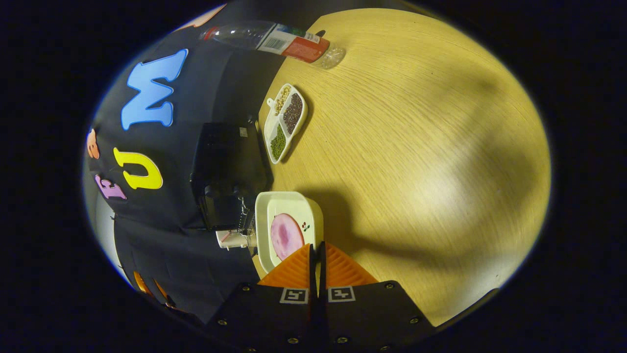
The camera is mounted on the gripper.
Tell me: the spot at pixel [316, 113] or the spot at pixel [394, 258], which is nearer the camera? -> The spot at pixel [394, 258]
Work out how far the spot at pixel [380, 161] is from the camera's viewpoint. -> 136mm
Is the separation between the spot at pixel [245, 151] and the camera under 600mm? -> Yes
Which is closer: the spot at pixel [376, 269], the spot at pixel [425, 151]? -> The spot at pixel [425, 151]
